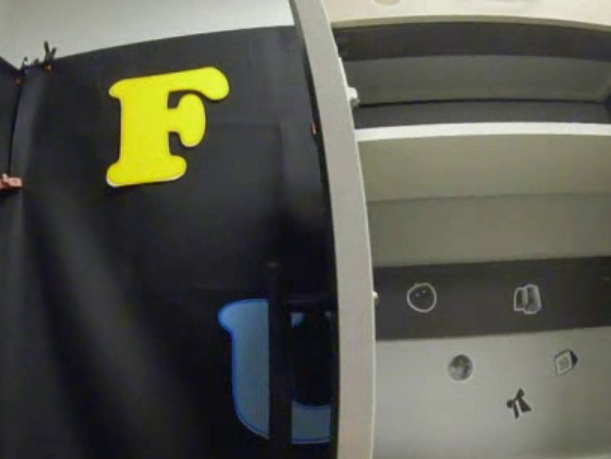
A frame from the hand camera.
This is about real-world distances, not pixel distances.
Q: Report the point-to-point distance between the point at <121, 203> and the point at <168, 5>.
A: 0.797 m
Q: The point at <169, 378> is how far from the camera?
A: 0.838 m from the camera.
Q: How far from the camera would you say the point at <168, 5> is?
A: I'd say 1.280 m.
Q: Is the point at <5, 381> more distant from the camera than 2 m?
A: No.
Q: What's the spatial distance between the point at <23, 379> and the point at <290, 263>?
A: Somewhere around 0.580 m.
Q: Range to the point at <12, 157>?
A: It's 0.887 m away.
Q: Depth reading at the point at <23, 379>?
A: Looks like 0.762 m.
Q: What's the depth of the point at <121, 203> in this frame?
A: I'd say 0.929 m.
